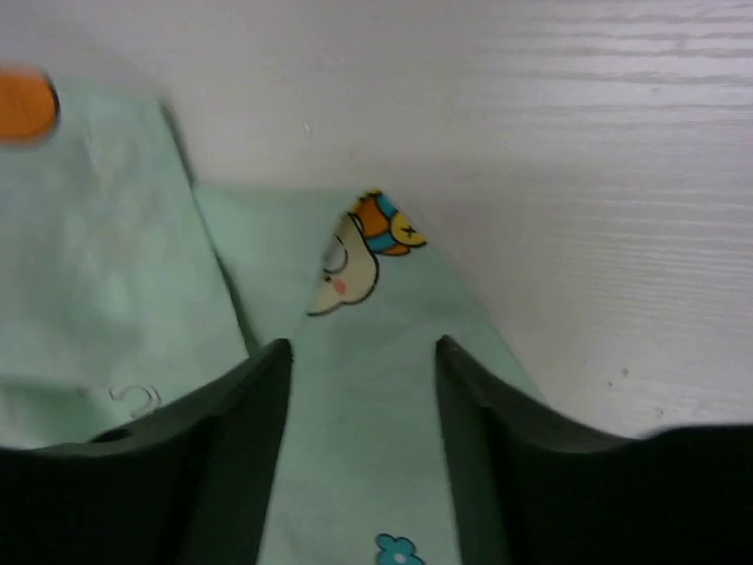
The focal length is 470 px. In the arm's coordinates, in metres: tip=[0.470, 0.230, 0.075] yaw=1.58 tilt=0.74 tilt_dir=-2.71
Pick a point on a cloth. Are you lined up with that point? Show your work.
Cloth: pixel (364, 447)
Where the gripper would land if it went straight down: (394, 319)
Offset right in the image ≈ -0.016 m
Offset up in the image ≈ -0.059 m
Image right, in the arm's axes = (cos(yaw), sin(yaw)) = (cos(1.58), sin(1.58)) = (-0.009, 1.000)
Image up, in the arm's axes = (-sin(yaw), cos(yaw)) = (-1.000, -0.009)
Move = offset right * image right + offset up * image up = -0.016 * (-0.009, 1.000) + (-0.059) * (-1.000, -0.009) = (0.059, -0.015) m
Target = tip + move = (0.470, 0.230) + (0.059, -0.015) = (0.529, 0.215) m
Length of the move = sqrt(0.059^2 + (-0.015)^2) = 0.061 m
Lined up (within 0.02 m)? 0.061 >= 0.02, so no
